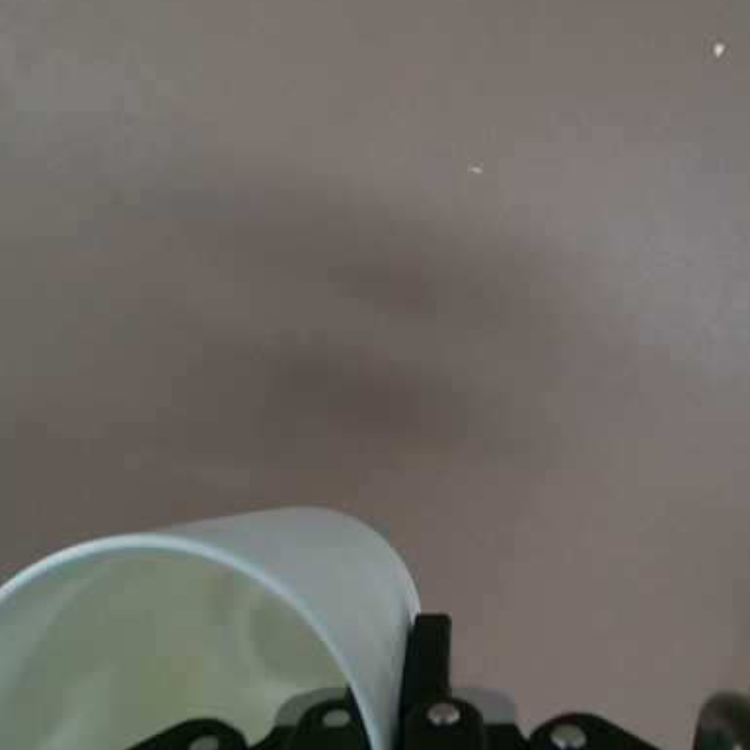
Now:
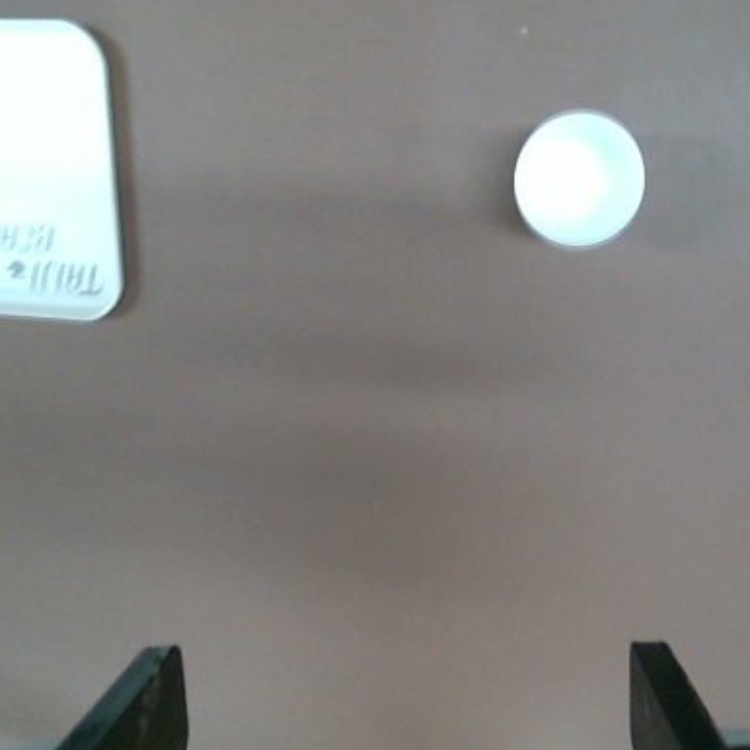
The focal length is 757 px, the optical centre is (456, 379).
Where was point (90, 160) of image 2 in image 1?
out of view
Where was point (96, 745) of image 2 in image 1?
on the gripper
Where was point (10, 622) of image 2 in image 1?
out of view
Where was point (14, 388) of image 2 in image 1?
out of view
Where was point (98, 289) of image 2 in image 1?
out of view
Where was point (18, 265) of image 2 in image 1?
out of view
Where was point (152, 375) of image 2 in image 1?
out of view
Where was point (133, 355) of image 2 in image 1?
out of view
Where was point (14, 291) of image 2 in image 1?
out of view
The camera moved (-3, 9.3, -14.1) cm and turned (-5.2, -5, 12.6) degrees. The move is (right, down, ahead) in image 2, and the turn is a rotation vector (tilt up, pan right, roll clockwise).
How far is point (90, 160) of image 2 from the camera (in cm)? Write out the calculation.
In image 1: out of view, so can't triangulate
Estimated depth ≈ 57.1 cm
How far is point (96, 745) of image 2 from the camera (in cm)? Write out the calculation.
In image 1: it moves with the camera, so can't triangulate
Estimated depth ≈ 11.3 cm
